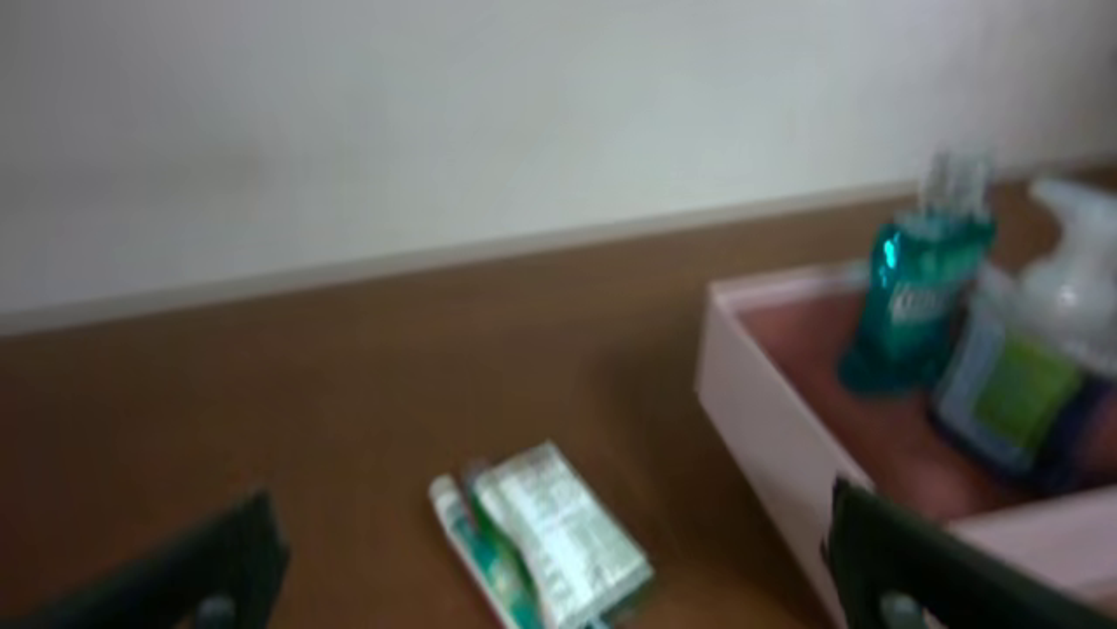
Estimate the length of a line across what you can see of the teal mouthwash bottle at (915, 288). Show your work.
Real size ≈ 16.8 cm
Opposite edges: (877, 392), (965, 157)
Apparent size = √((965 - 877)² + (392 - 157)²) = 251 px
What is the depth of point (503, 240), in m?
0.636
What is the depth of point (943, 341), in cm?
38.5
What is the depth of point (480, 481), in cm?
33.9
